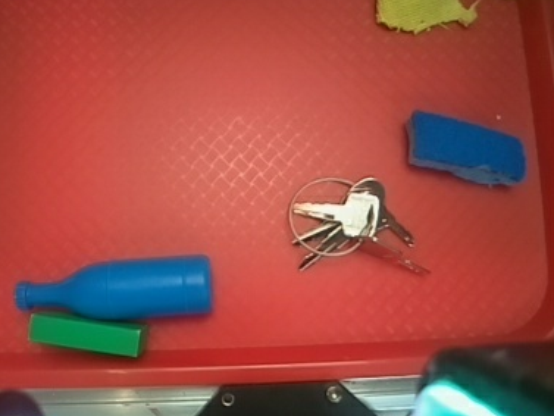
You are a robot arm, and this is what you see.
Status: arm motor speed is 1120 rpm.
please estimate depth for the blue bottle at x=124, y=287
Answer in meters.
Answer: ~0.246m
Distance, the flat blue sponge at x=465, y=149 to point x=55, y=291? Answer in meters.
Answer: ~0.242m
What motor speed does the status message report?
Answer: The reported motor speed is 1120 rpm.
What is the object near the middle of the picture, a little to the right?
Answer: It is a bunch of keys on a metal ring.
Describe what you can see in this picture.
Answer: A red tray holds a set of keys on a ring, a blue toy bottle, a green block, a blue sponge-like block and a piece of yellow cloth, with dark gripper parts at the bottom edge.
What's the camera depth reading for the flat blue sponge at x=465, y=149? Answer in meters.
Answer: ~0.284m
How far would I have to move to get from the green block at x=87, y=335 to the blue bottle at x=124, y=287 in a straight line? Answer in meters.
Answer: ~0.033m
